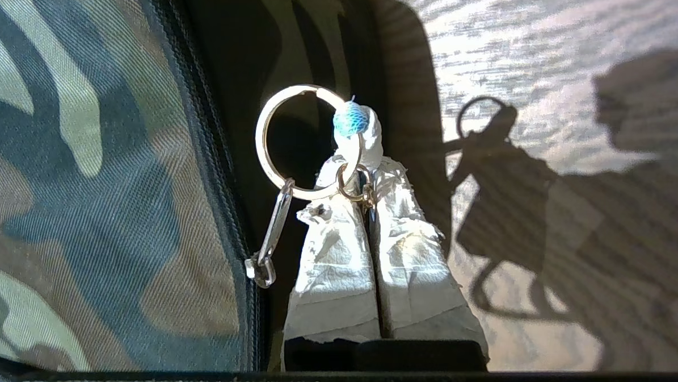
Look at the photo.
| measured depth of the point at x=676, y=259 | 18.4 cm. |
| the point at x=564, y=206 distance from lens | 20.3 cm. |
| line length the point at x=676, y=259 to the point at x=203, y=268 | 22.2 cm. |
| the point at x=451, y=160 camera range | 22.5 cm. |
